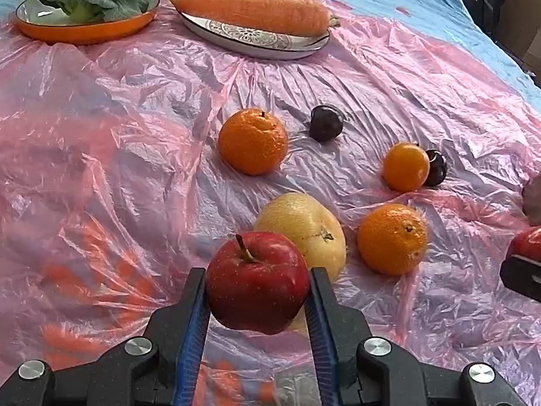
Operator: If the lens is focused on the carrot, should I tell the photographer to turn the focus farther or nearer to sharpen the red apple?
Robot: Nearer.
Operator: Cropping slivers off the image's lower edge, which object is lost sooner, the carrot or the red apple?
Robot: The red apple.
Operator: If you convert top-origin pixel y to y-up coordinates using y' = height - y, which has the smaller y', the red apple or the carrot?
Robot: The red apple.
